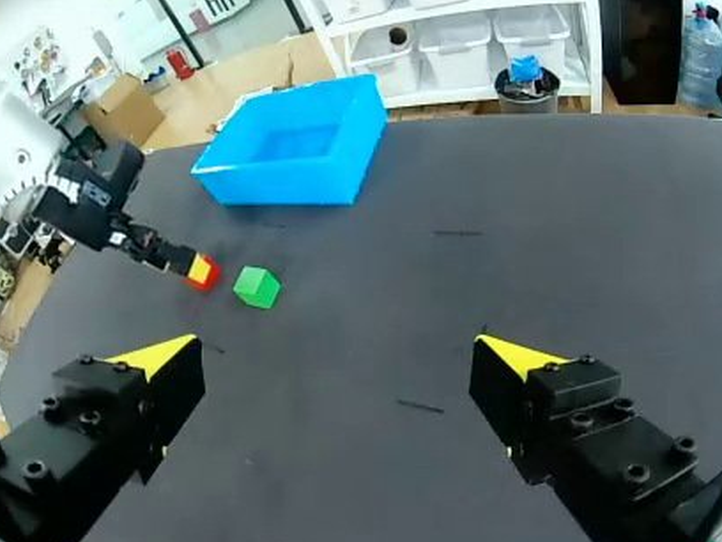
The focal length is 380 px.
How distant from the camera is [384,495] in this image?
236mm

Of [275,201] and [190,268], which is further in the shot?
[275,201]

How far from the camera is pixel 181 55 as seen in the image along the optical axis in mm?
3412

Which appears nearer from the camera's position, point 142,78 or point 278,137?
point 278,137

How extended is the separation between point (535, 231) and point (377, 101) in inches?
10.23

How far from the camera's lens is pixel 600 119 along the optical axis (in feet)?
1.127

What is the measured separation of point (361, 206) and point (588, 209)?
0.775 ft

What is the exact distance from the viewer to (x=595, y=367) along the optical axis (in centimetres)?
7.5

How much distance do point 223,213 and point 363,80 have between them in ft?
0.855

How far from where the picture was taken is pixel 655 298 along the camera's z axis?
22.9cm

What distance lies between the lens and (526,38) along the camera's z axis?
1111mm

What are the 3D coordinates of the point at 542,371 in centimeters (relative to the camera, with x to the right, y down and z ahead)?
(4.2, 2.5, 7.9)

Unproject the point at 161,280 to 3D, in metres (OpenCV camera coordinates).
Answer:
(-0.268, 0.021, 0.459)

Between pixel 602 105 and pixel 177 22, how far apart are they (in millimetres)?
4378

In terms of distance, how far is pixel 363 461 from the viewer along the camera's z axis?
25.6 cm

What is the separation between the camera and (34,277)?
2.488 meters

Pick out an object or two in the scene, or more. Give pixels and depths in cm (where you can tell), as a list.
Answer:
- red cube (206,270): 39.3 cm
- box (294,153)
- green cube (259,289): 35.3 cm

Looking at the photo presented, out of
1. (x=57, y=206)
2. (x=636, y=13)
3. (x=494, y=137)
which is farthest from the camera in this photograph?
(x=636, y=13)
